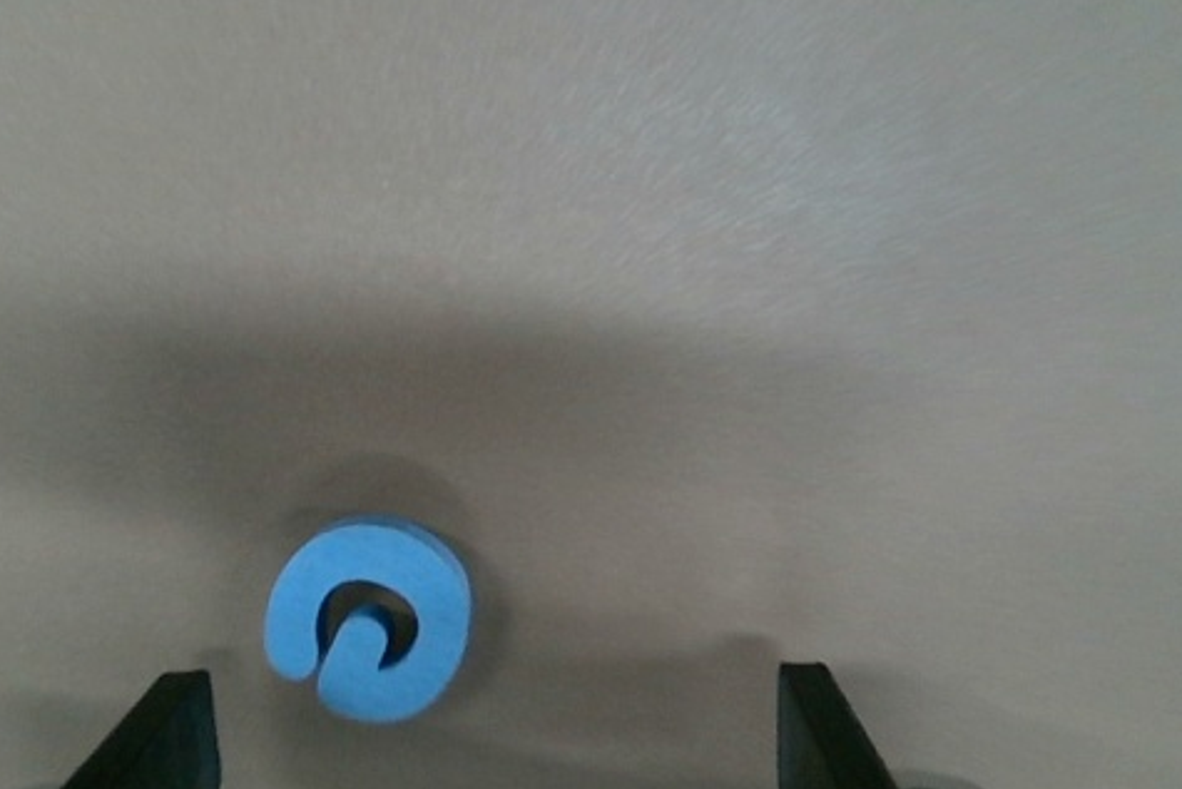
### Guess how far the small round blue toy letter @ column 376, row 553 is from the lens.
0.146 meters.

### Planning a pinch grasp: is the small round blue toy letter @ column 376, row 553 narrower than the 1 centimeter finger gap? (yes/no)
No.

